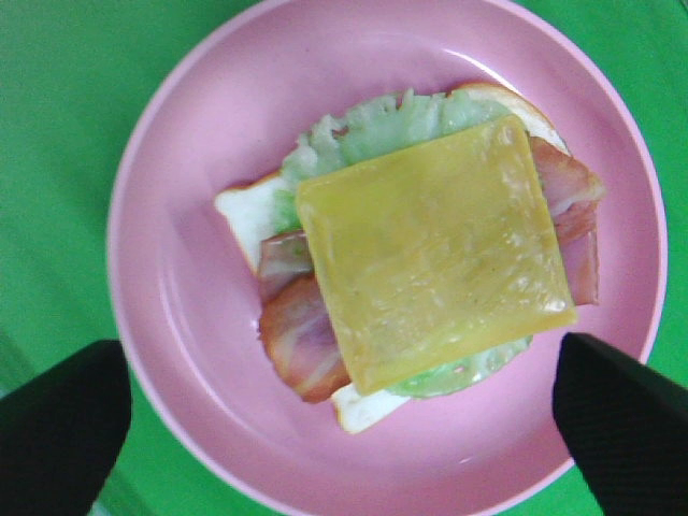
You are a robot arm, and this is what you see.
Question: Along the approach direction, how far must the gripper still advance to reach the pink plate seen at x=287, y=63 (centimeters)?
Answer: 11.5 cm in the pointing direction.

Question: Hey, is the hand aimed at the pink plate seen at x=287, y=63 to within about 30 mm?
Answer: no

